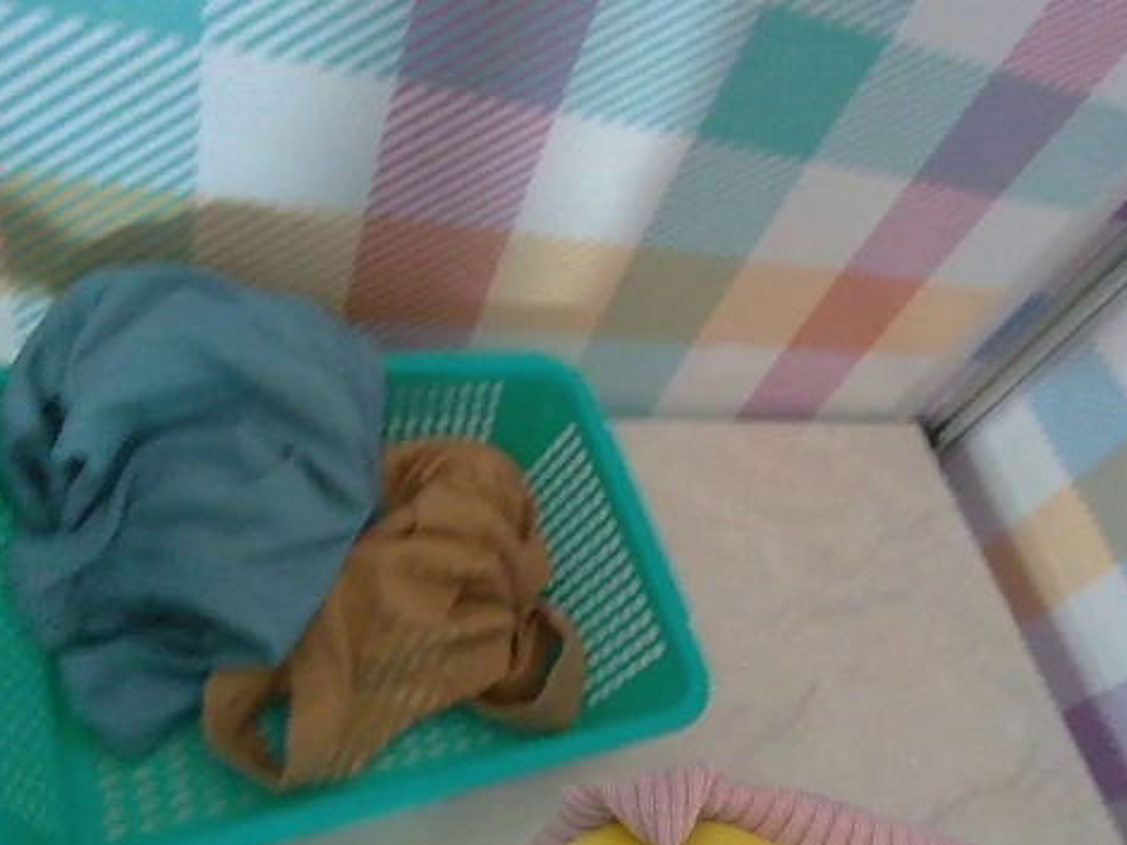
[request] Is the blue cloth at (190, 420) too wide to fit between gripper fingers that open to 0.2 m?
[reply] No
[request] How far should the basket at (63, 822) move left/right, up/down and forward/back, in the camera's frame, to reach where the blue cloth at (190, 420) is? Answer in metres. Use signs: + is left and down and forward.
[reply] (-0.05, -0.19, +0.03)
